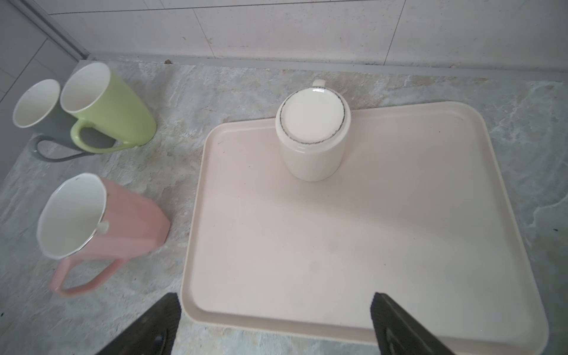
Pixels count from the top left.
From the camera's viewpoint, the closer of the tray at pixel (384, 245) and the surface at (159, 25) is the tray at pixel (384, 245).
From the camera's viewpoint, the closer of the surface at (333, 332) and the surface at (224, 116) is the surface at (333, 332).
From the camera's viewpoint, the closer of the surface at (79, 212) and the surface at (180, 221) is the surface at (79, 212).
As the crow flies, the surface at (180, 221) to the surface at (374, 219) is 28.4 cm.
